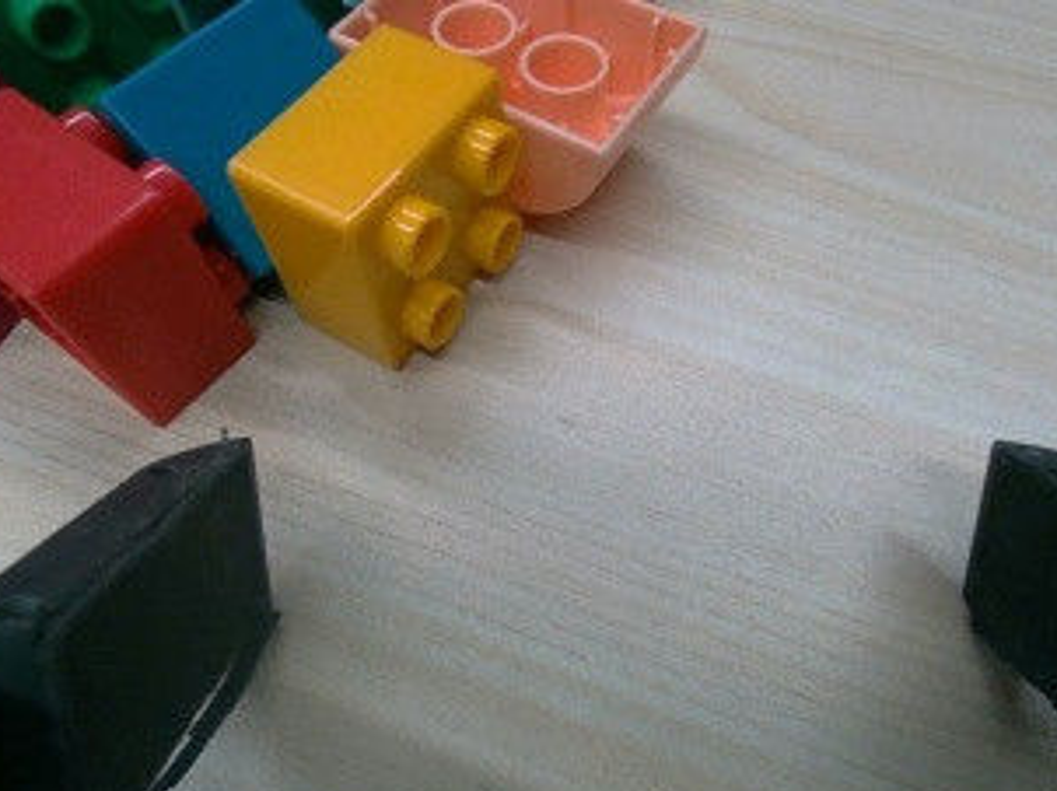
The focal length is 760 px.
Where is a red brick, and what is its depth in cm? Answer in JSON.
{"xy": [71, 246], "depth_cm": 8.5}
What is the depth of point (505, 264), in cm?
11.5
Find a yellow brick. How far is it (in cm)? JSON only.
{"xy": [376, 194], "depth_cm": 8.8}
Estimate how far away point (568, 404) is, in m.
0.112
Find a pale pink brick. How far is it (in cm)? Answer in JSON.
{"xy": [544, 85], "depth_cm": 10.8}
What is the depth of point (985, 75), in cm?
14.4
